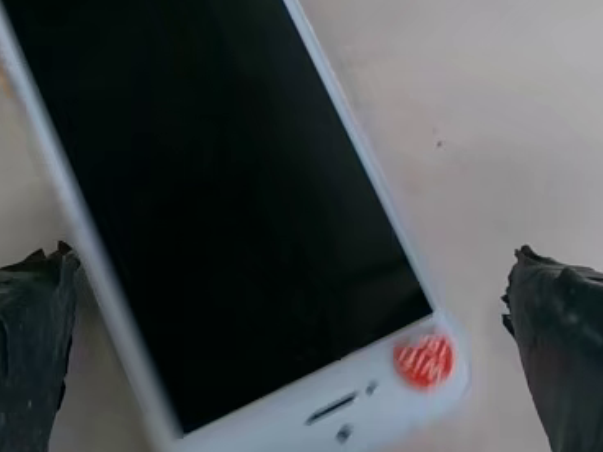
> Camera-to-point (462, 72) range?
13.7 centimetres
> i need the depth for point (151, 208)
10.4 centimetres
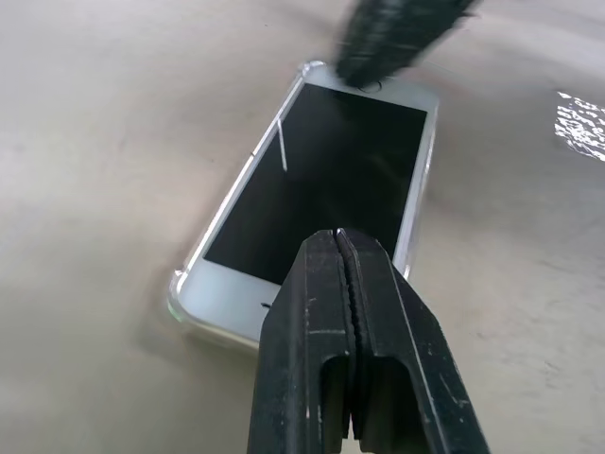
> Camera-to-point (228, 321) range?
9.9 centimetres
> i need the depth for point (288, 281)
7.5 centimetres
